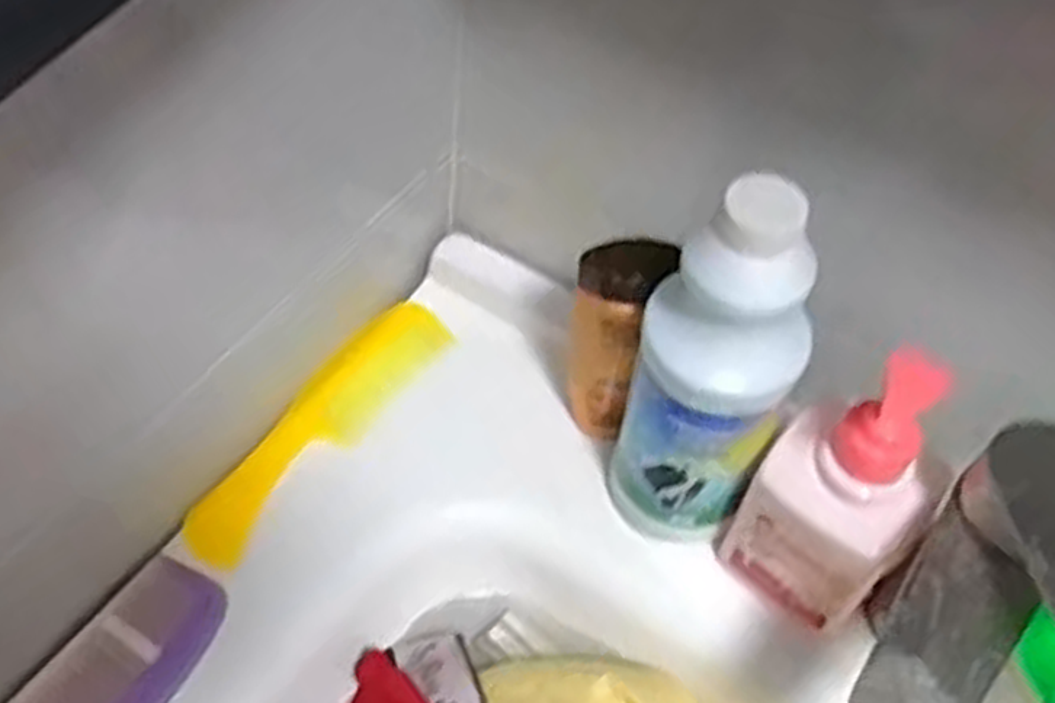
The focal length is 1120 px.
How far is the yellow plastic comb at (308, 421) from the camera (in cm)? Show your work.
Opposite edges: (430, 311), (192, 556)
Actual size ≈ 17.1 cm
Size in the image = √((430 − 192)² + (556 − 311)²) = 342 px
Distance from the camera = focal length × actual size / size in the image = 1120 × 17.1 / 342 = 56.0 cm
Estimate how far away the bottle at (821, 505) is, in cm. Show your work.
Opposite edges: (936, 363), (771, 599)
Actual size ≈ 11.9 cm
Size in the image = √((936 − 771)² + (599 − 363)²) = 288 px
Distance from the camera = focal length × actual size / size in the image = 1120 × 11.9 / 288 = 46.3 cm
